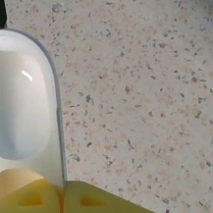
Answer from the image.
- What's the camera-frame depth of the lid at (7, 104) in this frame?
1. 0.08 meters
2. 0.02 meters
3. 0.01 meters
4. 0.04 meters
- 1.
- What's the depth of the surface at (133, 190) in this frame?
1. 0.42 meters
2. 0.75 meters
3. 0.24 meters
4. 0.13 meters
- 3.
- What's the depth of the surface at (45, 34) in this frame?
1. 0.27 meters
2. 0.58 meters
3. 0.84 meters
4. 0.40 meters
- 1.
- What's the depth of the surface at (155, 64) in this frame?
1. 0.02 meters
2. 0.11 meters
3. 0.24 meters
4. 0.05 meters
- 3.
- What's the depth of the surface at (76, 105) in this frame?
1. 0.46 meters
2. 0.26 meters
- 2.
